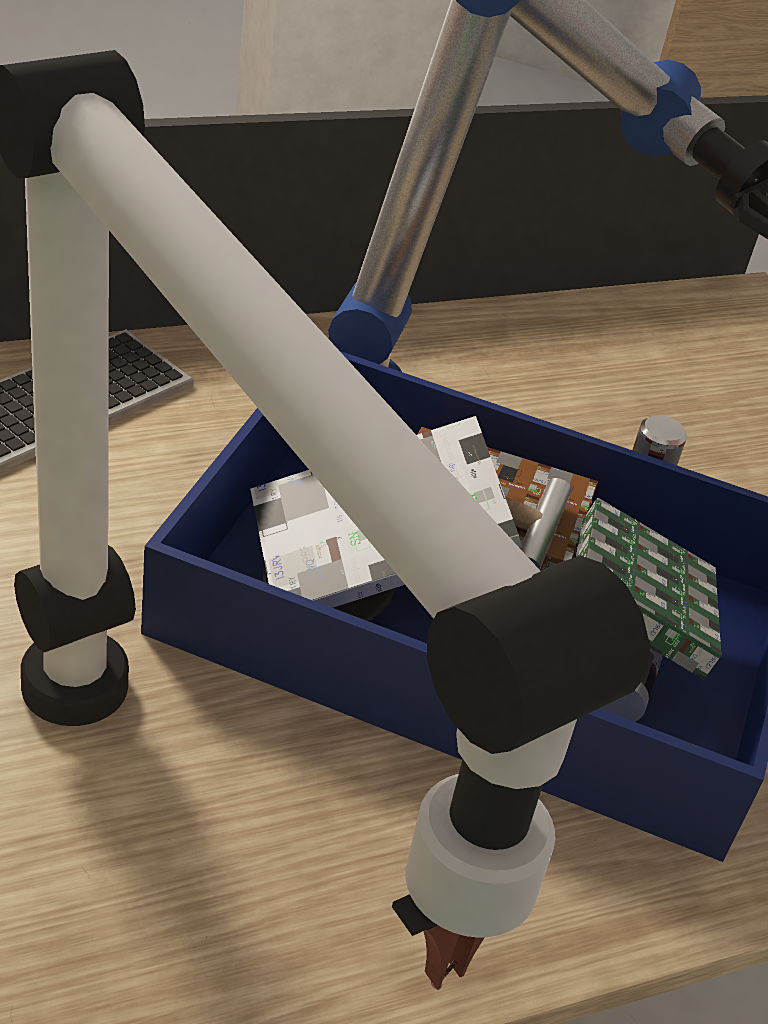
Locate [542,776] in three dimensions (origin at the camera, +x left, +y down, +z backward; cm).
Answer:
(-8.2, 13.6, -73.1)

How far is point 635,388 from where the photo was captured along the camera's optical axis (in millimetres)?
1870

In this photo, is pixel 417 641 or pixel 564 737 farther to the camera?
pixel 417 641

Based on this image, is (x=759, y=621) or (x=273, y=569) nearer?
(x=273, y=569)

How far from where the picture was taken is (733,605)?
61.77 inches

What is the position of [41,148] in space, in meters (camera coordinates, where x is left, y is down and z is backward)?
(0.228, -0.242, -0.944)

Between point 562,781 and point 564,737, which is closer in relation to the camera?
point 564,737

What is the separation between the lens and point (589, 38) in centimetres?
147.0

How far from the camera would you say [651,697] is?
4.742ft

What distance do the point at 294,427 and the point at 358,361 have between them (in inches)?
33.00

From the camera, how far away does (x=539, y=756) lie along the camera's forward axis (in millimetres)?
719

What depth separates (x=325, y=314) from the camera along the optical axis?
1900 millimetres

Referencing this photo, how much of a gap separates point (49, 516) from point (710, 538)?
756 mm

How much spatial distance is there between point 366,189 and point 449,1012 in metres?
1.098

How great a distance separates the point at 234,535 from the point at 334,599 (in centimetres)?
19.8

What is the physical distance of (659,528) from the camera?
5.239 feet

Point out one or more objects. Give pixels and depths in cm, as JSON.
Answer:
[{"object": "box", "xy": [659, 585], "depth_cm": 135.4}]

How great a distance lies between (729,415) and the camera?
1853 millimetres
